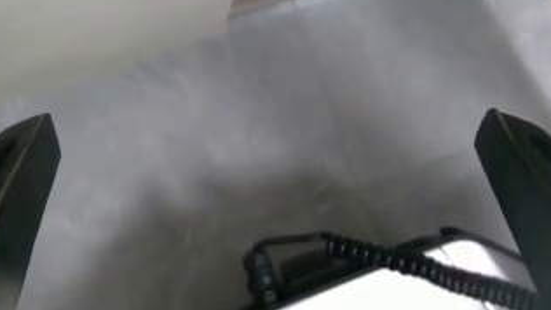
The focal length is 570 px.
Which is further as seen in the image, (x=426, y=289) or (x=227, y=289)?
(x=227, y=289)

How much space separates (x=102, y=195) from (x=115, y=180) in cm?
2.5

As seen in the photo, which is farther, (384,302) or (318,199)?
(318,199)

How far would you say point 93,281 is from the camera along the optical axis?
0.667 metres

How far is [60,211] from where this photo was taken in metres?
0.663

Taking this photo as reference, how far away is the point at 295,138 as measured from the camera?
721 mm

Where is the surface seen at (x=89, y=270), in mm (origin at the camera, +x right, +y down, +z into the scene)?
(-224, 139, 667)

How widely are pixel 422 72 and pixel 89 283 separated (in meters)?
0.495

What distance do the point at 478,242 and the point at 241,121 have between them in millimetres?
316

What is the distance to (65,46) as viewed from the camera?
473 millimetres

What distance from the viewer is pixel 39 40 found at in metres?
0.438

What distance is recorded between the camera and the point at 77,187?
668mm

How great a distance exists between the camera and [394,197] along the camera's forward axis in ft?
2.440

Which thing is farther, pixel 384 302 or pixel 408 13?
pixel 408 13

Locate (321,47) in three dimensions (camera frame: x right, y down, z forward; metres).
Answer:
(0.055, -0.135, 0.727)

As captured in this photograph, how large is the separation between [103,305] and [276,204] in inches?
9.56

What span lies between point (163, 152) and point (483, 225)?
1.404ft

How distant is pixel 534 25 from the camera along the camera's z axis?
0.789 metres

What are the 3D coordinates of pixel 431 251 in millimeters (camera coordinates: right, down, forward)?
(132, 83, 502)

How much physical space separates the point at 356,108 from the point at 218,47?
0.626 feet

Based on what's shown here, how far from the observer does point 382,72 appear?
744 mm
